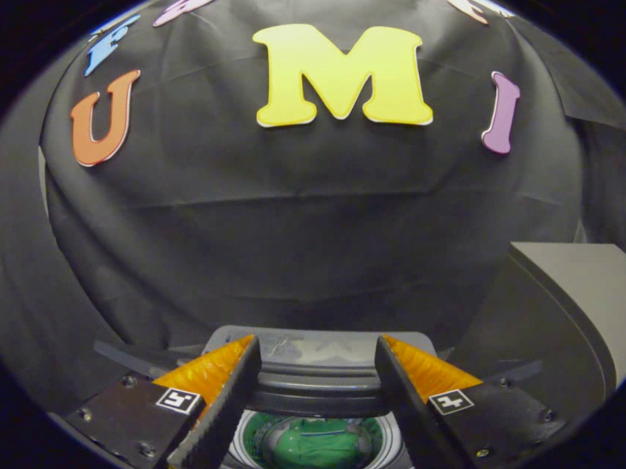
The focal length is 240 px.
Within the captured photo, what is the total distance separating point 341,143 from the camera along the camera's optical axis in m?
0.456

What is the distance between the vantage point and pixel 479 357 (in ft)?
0.762

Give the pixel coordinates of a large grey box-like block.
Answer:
(590, 297)

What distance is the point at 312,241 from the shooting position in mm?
579

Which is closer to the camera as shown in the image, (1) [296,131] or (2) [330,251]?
(1) [296,131]

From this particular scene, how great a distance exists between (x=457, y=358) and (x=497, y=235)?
517mm

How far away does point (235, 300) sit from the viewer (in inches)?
26.77

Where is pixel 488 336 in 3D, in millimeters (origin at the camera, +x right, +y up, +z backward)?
(229, -147, -228)

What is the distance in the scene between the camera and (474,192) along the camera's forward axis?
0.535 m

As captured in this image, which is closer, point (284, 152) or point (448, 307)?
point (284, 152)

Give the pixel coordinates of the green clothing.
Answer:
(316, 448)

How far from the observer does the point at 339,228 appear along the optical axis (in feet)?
1.849

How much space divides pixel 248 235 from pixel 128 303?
1.985 ft

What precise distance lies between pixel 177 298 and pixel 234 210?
1.383ft

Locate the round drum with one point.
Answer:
(394, 441)

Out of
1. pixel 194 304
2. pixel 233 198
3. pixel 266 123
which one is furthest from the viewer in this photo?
pixel 194 304

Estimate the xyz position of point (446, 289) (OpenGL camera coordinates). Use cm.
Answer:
(43.4, -19.8, -68.1)

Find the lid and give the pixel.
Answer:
(316, 348)

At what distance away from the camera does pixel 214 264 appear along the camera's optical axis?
0.612 metres

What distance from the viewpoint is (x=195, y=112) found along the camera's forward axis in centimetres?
41.1

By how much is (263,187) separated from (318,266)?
26.6cm
